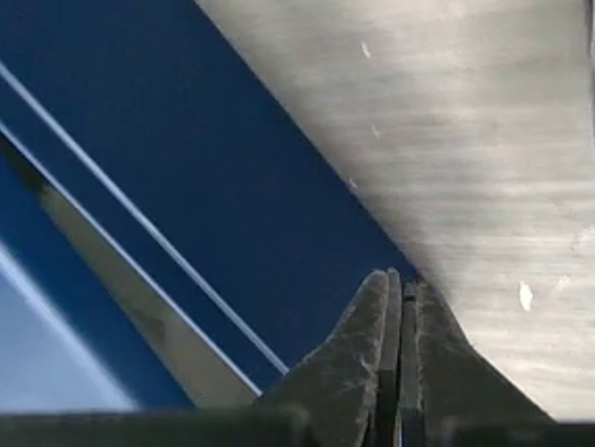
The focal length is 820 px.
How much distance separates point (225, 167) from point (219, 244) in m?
0.02

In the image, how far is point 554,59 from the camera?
0.534ft

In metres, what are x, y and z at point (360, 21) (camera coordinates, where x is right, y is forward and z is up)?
(0.014, 0.180, 0.045)

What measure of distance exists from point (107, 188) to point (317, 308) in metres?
0.06

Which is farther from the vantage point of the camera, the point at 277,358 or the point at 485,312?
the point at 485,312

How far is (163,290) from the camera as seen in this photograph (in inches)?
6.77

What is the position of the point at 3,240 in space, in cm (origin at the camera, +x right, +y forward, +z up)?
(-5.5, 16.5, -0.3)

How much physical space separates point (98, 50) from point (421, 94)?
0.07 m

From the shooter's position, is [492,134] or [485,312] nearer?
[492,134]

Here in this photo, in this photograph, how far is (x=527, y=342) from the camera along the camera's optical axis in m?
0.22

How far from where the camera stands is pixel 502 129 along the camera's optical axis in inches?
7.08

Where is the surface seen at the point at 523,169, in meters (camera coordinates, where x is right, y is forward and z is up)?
(0.052, 0.184, 0.013)

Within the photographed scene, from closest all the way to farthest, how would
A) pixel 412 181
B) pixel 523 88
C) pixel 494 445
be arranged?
pixel 494 445 → pixel 523 88 → pixel 412 181

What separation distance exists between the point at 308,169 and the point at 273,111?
0.055ft

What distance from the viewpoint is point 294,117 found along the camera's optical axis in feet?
0.68

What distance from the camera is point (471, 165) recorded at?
19.0 centimetres

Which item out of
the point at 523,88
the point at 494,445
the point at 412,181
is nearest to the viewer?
the point at 494,445

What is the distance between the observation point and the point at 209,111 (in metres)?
0.19

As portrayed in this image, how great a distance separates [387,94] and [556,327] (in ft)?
0.26

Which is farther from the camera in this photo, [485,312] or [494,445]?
[485,312]

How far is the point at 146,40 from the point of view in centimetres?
18.5

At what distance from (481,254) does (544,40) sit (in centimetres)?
6.5

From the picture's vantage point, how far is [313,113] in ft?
0.67
